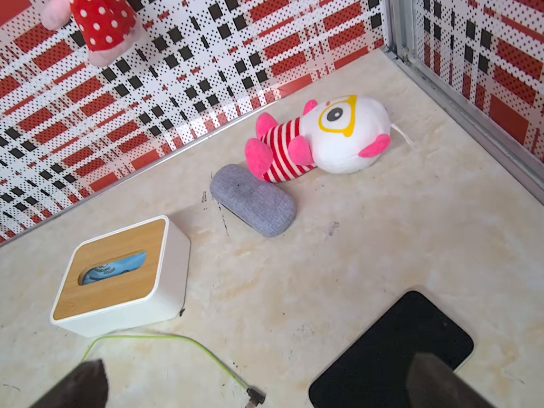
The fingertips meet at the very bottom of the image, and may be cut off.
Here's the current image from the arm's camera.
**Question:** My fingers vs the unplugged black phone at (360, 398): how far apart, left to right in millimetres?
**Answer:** 95 millimetres to the right.

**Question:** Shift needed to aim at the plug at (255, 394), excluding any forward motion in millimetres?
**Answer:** 0 millimetres to the left, 223 millimetres down.

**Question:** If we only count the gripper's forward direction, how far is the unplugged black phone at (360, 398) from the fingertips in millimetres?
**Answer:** 124 millimetres.

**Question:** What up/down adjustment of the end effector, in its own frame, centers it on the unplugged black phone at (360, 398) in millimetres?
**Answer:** 188 millimetres down.

